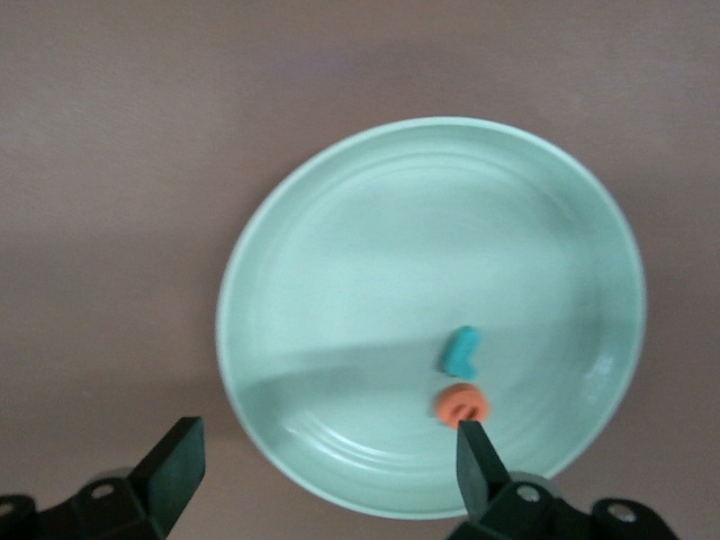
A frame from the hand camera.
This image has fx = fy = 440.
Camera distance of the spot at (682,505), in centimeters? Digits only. 26.1
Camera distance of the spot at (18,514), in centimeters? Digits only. 9.7
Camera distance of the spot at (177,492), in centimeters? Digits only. 12.8
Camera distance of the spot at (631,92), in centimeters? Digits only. 20.5
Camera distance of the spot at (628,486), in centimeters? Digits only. 25.6
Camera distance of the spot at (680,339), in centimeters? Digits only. 23.6
